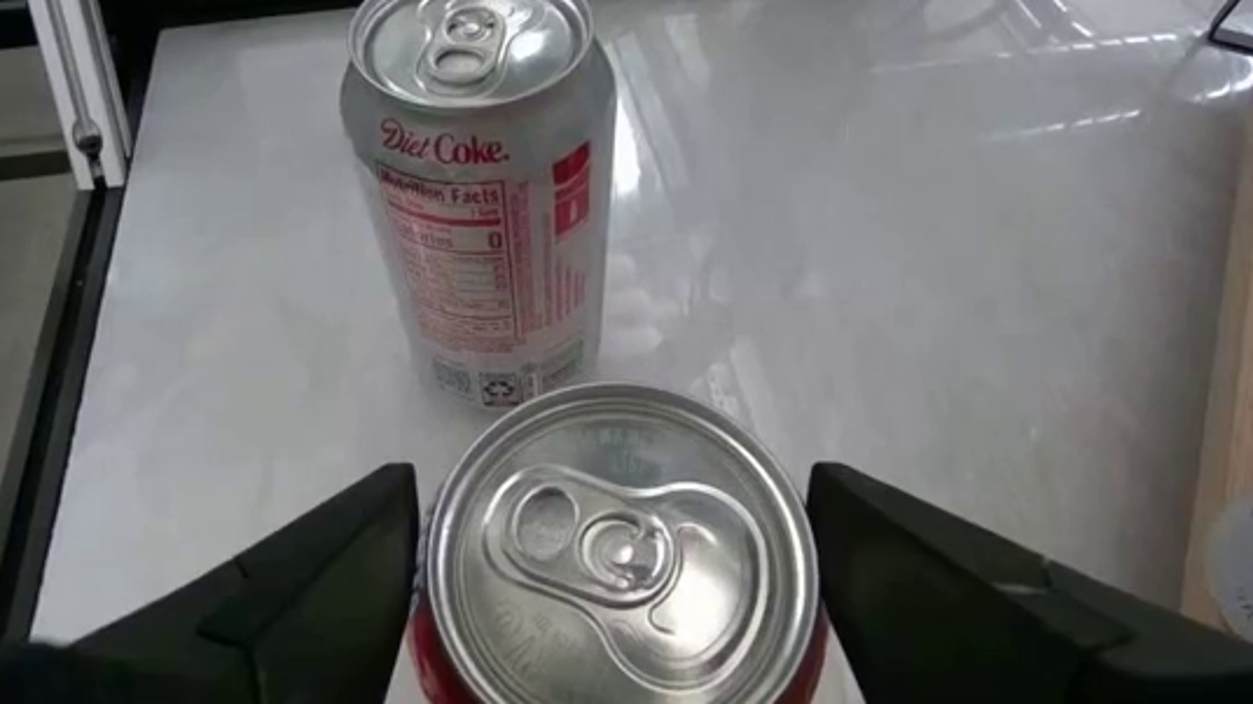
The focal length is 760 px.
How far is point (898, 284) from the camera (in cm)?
28.6
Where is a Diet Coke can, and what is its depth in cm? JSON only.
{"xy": [485, 183], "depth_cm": 16.5}
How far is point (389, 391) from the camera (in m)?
0.27
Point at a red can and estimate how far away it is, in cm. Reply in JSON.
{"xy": [620, 578], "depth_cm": 9.8}
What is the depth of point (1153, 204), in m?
0.30
